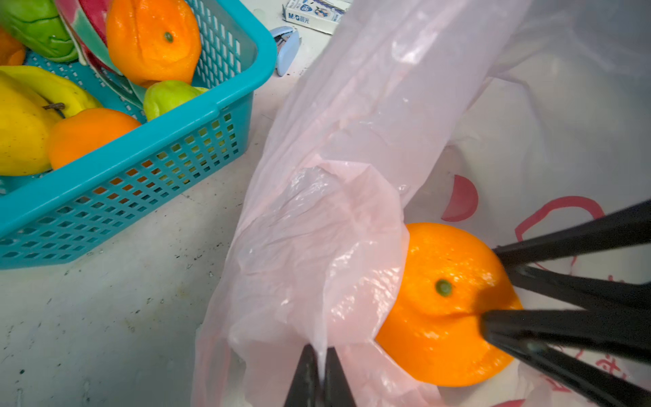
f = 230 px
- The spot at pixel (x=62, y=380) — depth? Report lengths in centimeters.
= 17.4
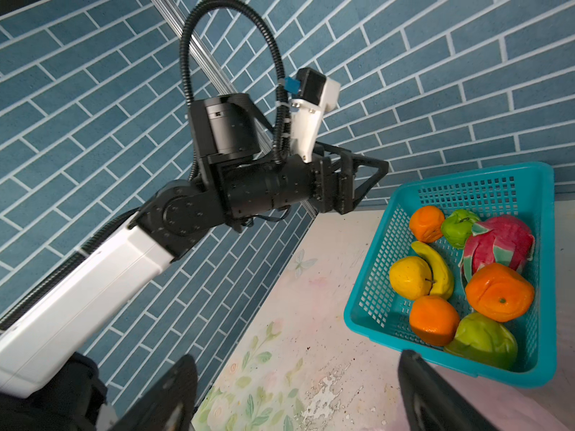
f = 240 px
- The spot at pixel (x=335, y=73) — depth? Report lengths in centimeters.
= 55.8
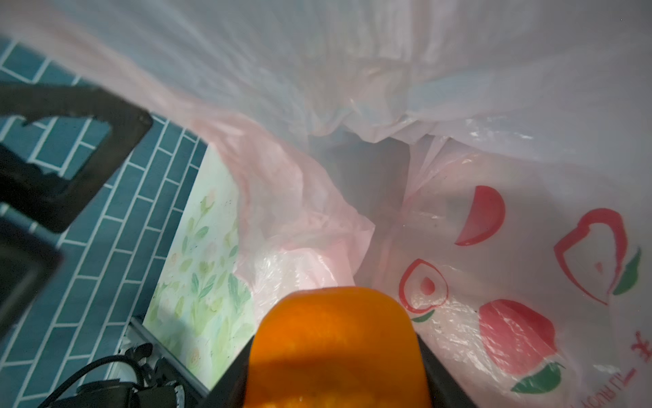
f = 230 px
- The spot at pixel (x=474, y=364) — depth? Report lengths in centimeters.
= 19.4
